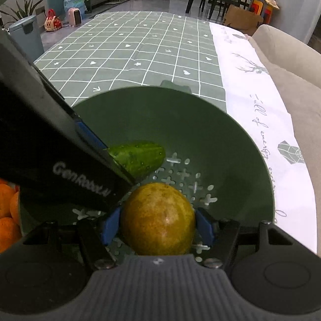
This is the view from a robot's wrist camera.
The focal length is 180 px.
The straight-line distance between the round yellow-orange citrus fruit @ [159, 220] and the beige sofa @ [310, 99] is 53 cm.
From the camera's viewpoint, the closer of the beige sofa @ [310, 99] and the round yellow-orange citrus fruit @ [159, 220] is the round yellow-orange citrus fruit.
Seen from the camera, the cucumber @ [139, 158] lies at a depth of 16 cm.
